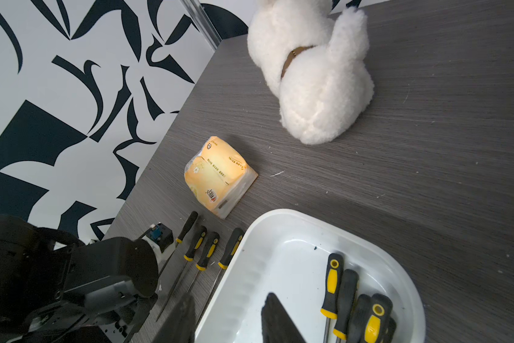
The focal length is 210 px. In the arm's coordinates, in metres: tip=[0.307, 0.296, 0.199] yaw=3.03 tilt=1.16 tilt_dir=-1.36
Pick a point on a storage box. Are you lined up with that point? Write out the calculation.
Storage box: pixel (292, 241)
Spot straight below the gripper: (232, 302)
Offset right in the picture ~ -0.025 m (as if seen from straight overhead; perspective puts the point's pixel right of the landing spot)
Offset up in the picture ~ 0.081 m
Picture right, in the arm's axes = (cos(yaw), sin(yaw)) = (cos(3.03), sin(3.03)) = (-0.994, 0.111)
Picture up, in the arm's axes = (-sin(yaw), cos(yaw)) = (-0.111, -0.994)
Move = offset right * picture right + offset up * picture up = -0.025 * (-0.994, 0.111) + 0.081 * (-0.111, -0.994) = (0.016, -0.083) m
Goal = tip + move = (0.307, 0.296) + (0.016, -0.083) = (0.323, 0.213) m
Distance to move = sqrt(0.016**2 + (-0.083)**2) = 0.085 m
Lined up (within 0.02 m)? 0.085 >= 0.02, so no
